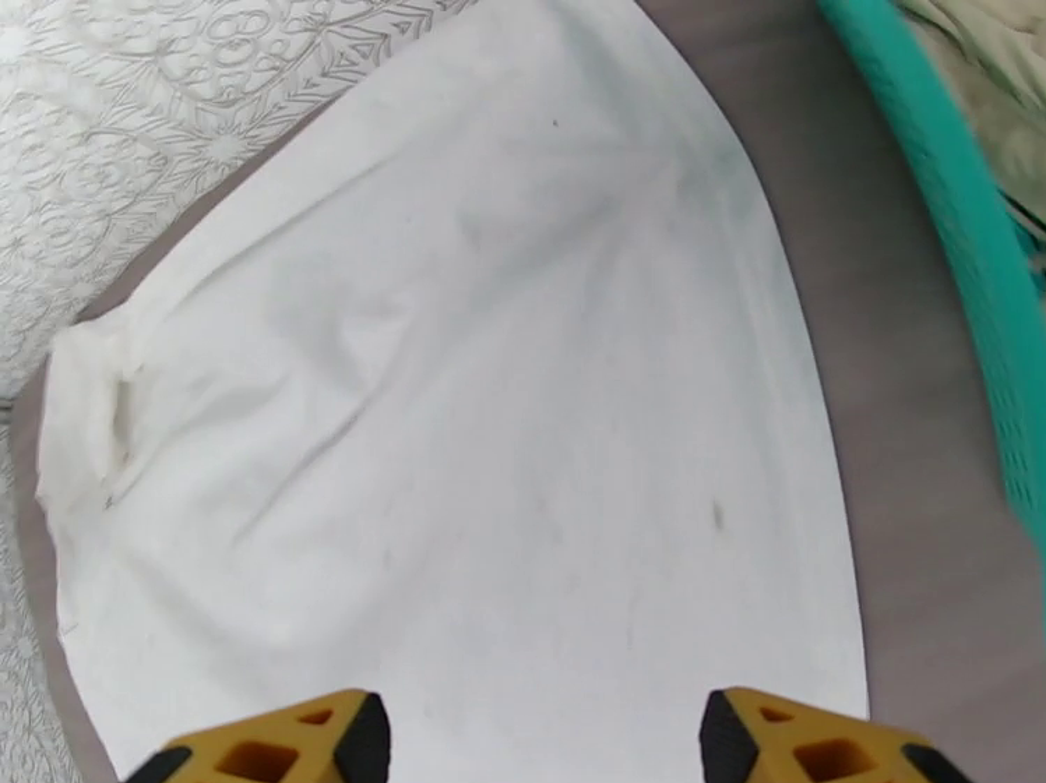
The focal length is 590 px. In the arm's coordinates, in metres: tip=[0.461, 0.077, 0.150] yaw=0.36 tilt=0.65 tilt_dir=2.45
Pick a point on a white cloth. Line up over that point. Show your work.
White cloth: pixel (455, 431)
Going straight down, the gripper lands at: (693, 582)
Gap right in the picture ≈ -0.102 m
Gap up in the picture ≈ 0.061 m
Picture right, in the arm's axes = (cos(yaw), sin(yaw)) = (cos(0.36), sin(0.36)) = (0.936, 0.352)
Picture up, in the arm's axes = (-sin(yaw), cos(yaw)) = (-0.352, 0.936)
Move = gap right × picture right + gap up × picture up = -0.102 × (0.936, 0.352) + 0.061 × (-0.352, 0.936) = (-0.117, 0.021) m
Goal = tip + move = (0.461, 0.077) + (-0.117, 0.021) = (0.344, 0.098) m
Length of the move = √((-0.117)² + 0.021²) = 0.119 m
Lined up already (within 0.02 m)? 0.119 ≥ 0.02, so no
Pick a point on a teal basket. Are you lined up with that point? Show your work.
Teal basket: pixel (983, 243)
Going straight down, the gripper lands at: (693, 582)
Gap right in the picture ≈ 0.087 m
Gap up in the picture ≈ 0.090 m
Picture right, in the arm's axes = (cos(yaw), sin(yaw)) = (cos(0.36), sin(0.36)) = (0.936, 0.352)
Picture up, in the arm's axes = (-sin(yaw), cos(yaw)) = (-0.352, 0.936)
Move = gap right × picture right + gap up × picture up = 0.087 × (0.936, 0.352) + 0.090 × (-0.352, 0.936) = (0.050, 0.115) m
Goal = tip + move = (0.461, 0.077) + (0.050, 0.115) = (0.511, 0.192) m
Length of the move = √(0.050² + 0.115²) = 0.125 m
Lined up (within 0.02 m)? 0.125 ≥ 0.02, so no
